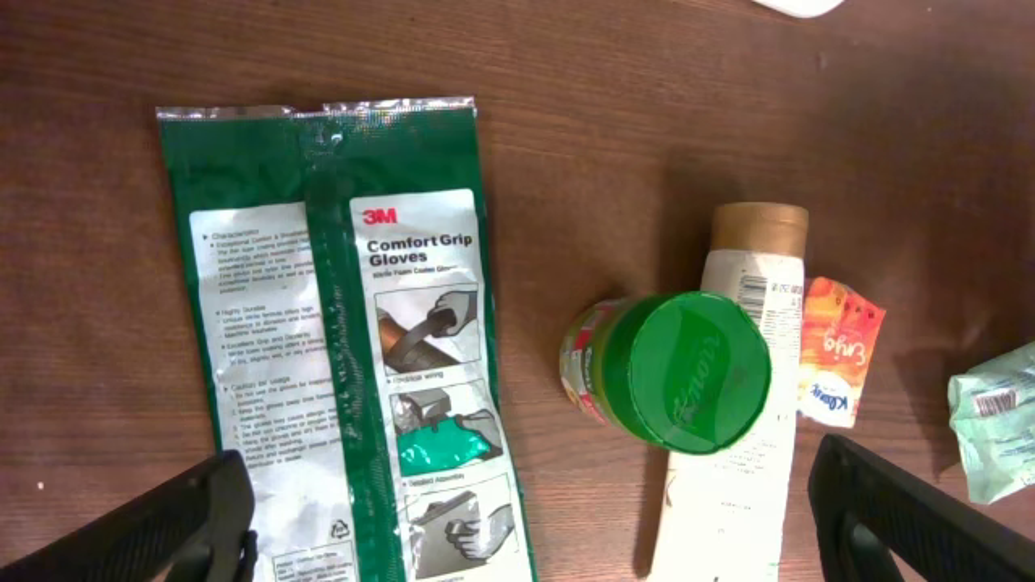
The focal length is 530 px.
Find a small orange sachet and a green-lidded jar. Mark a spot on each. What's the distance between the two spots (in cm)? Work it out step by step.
Small orange sachet: pixel (843, 320), depth: about 30.2 cm
Green-lidded jar: pixel (667, 369), depth: about 20.7 cm
Gap across the image: about 13.0 cm
Depth gap = 30.2 - 20.7 = 9.5 cm
Straight-line distance = sqrt(gap across the image^2 + depth gap^2) = sqrt(13.0^2 + 9.5^2) = 16.1 cm
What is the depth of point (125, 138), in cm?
24.1
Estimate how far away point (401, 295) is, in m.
0.25
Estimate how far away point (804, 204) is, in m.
0.33
